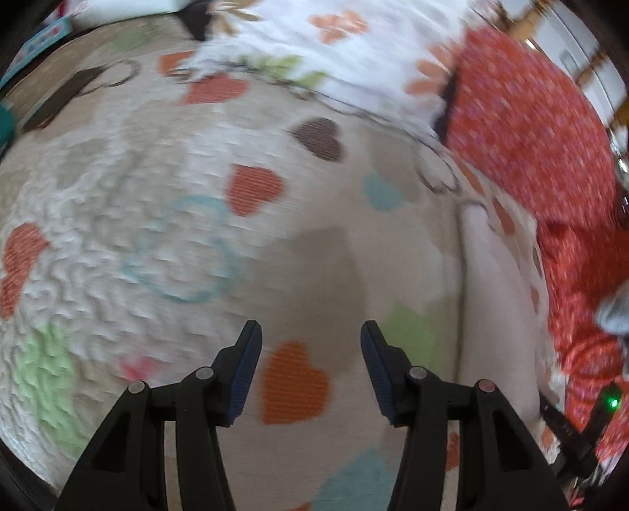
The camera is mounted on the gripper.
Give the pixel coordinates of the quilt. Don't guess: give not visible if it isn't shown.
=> (157,196)
